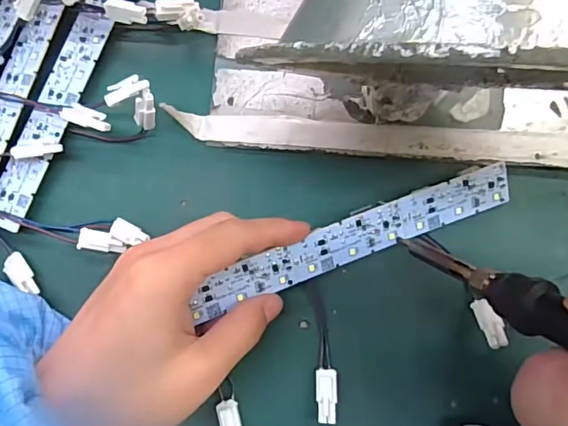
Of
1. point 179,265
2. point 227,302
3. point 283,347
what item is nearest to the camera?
point 179,265

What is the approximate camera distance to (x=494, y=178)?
0.952ft

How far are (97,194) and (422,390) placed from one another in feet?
0.687

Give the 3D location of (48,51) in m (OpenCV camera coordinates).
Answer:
(-0.140, -0.095, 0.275)

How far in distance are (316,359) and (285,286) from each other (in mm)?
49

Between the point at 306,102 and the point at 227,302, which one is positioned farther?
the point at 306,102

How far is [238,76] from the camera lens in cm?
29.5

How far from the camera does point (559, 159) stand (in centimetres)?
29.8

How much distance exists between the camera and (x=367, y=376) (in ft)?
0.938

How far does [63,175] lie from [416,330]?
8.47 inches

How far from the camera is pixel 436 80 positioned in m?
0.274

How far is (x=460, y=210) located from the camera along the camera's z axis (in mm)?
289

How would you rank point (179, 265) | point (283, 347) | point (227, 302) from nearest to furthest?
point (179, 265) < point (227, 302) < point (283, 347)

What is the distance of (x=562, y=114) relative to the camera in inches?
11.99

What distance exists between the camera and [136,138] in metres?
0.283

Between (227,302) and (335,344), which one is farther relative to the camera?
(335,344)

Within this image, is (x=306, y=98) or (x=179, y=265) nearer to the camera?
(x=179, y=265)

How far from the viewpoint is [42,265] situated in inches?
10.70

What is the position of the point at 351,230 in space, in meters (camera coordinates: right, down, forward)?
(0.033, 0.008, 0.270)

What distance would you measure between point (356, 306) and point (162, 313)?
0.391ft

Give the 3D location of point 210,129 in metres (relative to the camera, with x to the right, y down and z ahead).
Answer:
(-0.044, -0.050, 0.289)

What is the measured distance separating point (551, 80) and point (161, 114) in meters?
0.201

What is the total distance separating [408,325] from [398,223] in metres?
0.057
